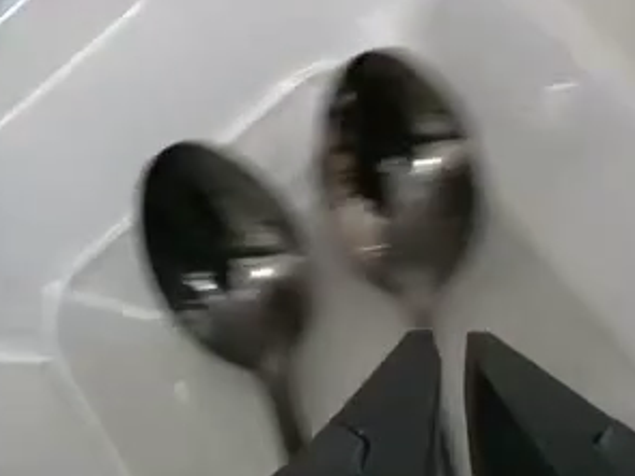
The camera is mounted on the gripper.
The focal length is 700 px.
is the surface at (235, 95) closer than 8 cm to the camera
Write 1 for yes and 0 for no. 0
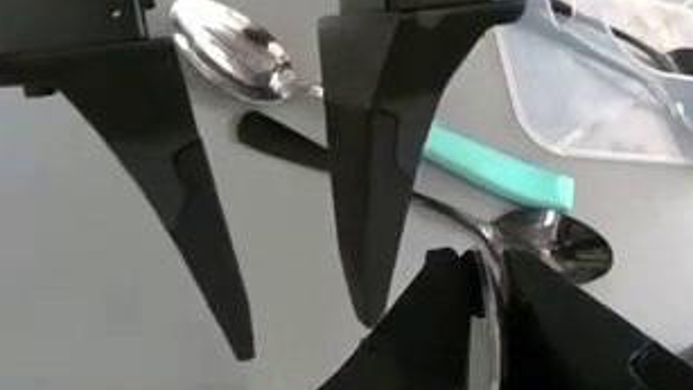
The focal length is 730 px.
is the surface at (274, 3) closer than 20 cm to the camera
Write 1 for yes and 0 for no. 0
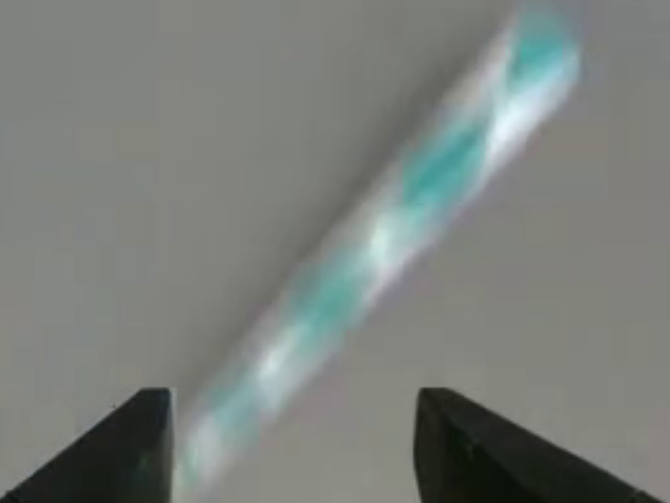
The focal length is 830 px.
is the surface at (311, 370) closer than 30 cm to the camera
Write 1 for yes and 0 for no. 1
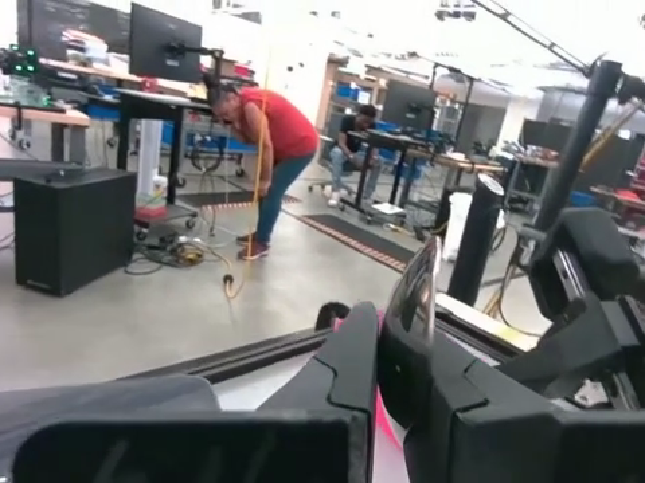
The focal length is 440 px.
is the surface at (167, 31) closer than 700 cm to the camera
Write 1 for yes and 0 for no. 1
